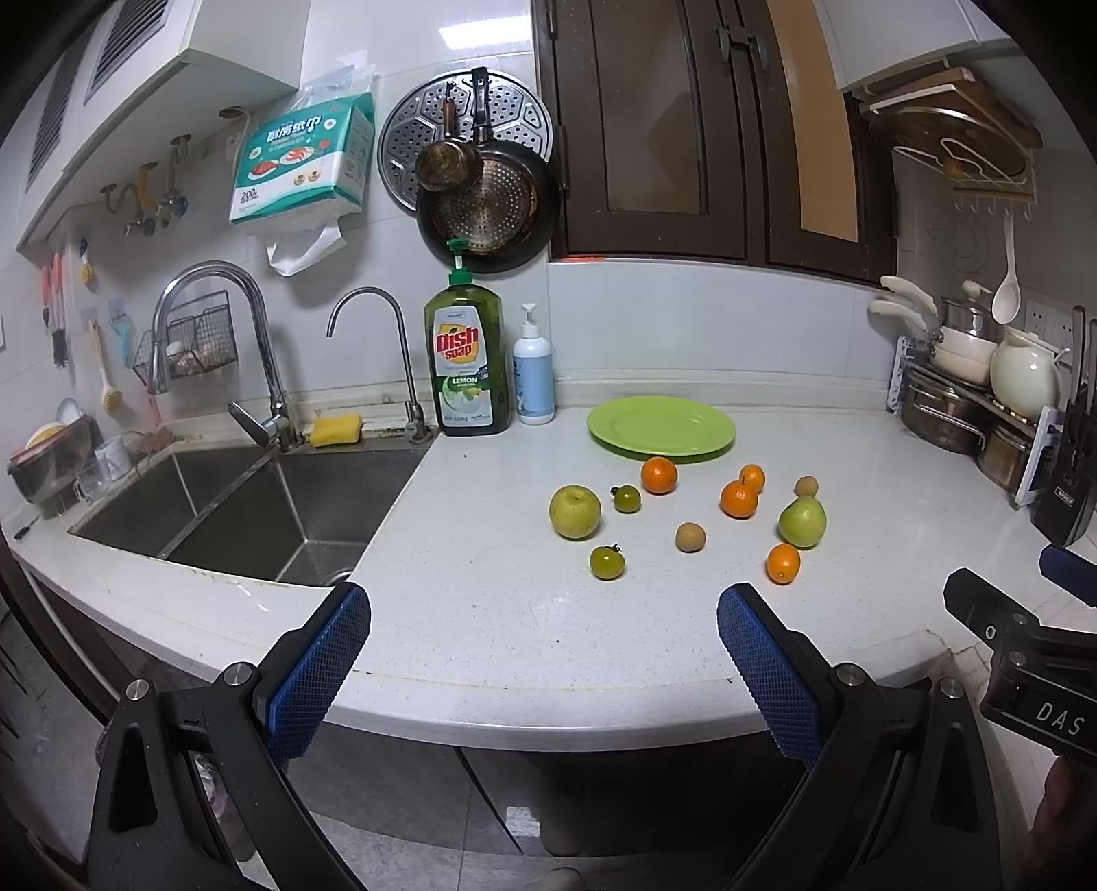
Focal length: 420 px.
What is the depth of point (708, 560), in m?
0.356
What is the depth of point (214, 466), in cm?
74.3
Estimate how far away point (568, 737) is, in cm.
22.9
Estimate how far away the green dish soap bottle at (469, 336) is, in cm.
60.8
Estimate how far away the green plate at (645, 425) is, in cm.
62.6
